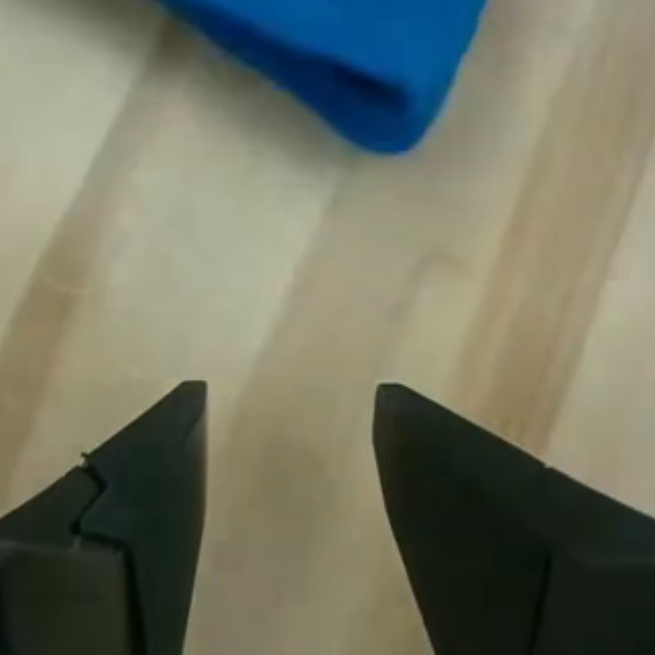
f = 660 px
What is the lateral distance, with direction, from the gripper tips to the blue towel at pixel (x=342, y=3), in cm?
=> 1 cm to the right, more or less.
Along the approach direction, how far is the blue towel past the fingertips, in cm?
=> Roughly 5 cm ahead of the tips.
